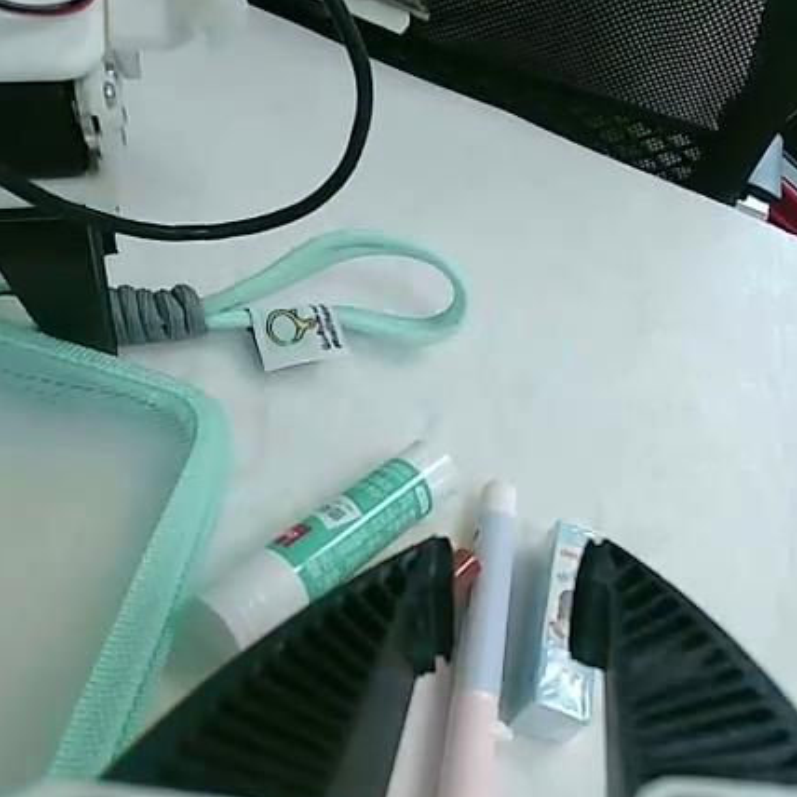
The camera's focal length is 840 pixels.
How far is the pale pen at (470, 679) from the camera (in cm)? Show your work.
True size ≈ 1.2 cm
Opposite edges: (454, 677), (501, 684)
Size in the image = √((501 - 454)² + (684 - 677)²) = 48 px
Distance from the camera = focal length · true size / size in the image = 840 · 1.2 / 48 = 21.0 cm
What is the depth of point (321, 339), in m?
0.286
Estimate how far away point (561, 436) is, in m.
0.297
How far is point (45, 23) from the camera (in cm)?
17.2
